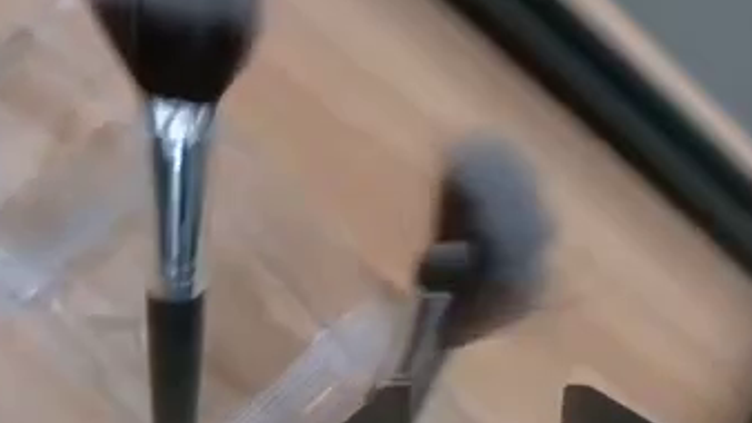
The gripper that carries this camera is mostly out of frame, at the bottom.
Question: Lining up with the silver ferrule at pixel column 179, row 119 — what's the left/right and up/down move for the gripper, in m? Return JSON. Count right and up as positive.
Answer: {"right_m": -0.053, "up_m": 0.040}

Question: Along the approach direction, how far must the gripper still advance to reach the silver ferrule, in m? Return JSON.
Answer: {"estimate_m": 0.031}

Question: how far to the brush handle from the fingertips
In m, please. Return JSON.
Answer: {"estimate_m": 0.080}

